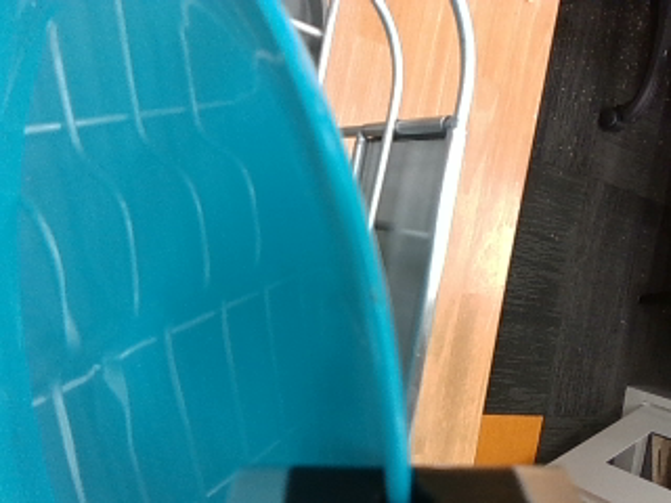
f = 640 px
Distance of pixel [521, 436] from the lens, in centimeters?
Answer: 153.5 cm
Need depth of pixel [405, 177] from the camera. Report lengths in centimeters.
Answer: 24.2 cm
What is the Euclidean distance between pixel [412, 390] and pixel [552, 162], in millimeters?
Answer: 1397 mm
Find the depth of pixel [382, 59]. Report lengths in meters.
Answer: 0.342 m
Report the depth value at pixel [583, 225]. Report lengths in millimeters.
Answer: 1598 mm
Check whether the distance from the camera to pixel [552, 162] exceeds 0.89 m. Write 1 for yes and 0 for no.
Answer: 1
